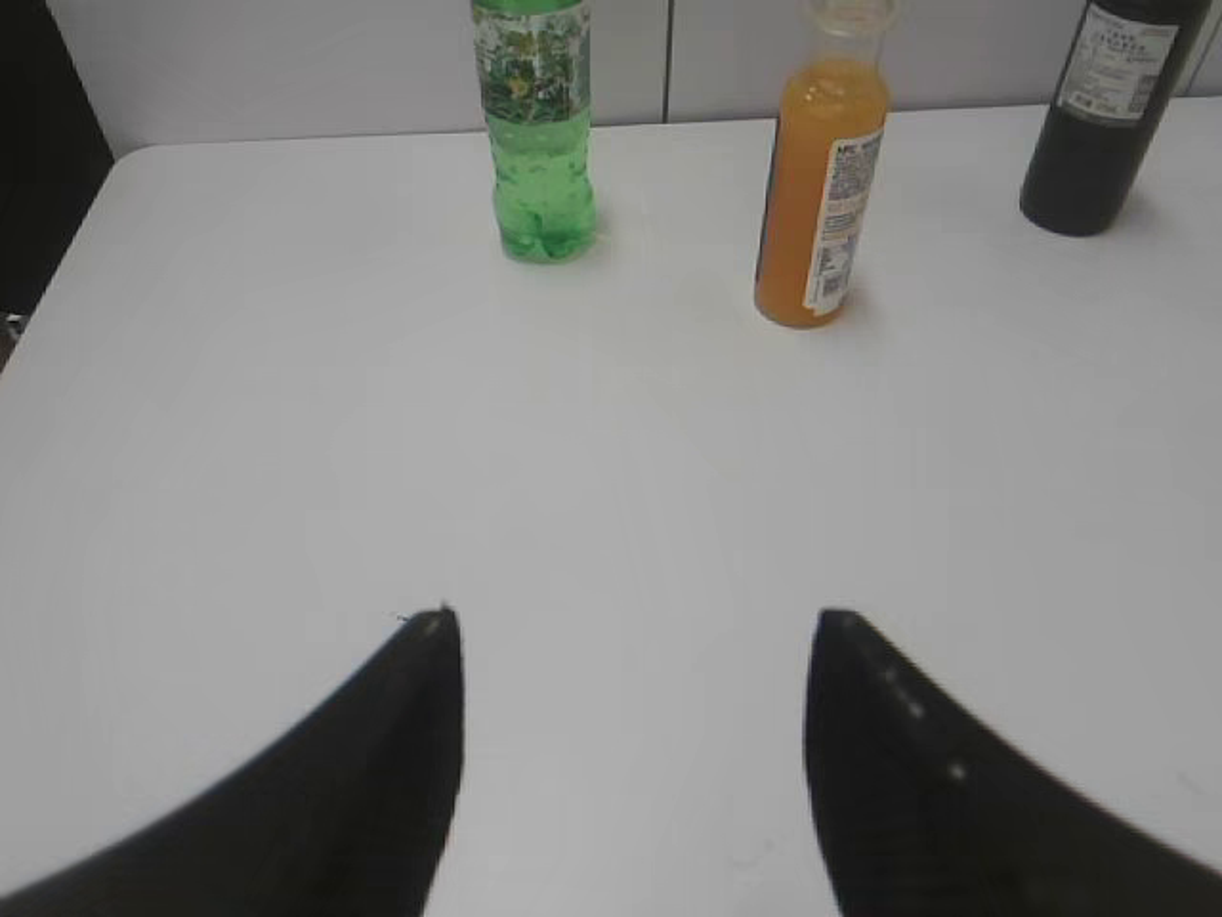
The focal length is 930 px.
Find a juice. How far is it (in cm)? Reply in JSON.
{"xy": [818, 201], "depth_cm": 45.9}
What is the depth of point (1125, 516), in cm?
42.7
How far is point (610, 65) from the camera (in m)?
0.637
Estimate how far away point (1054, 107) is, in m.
0.556
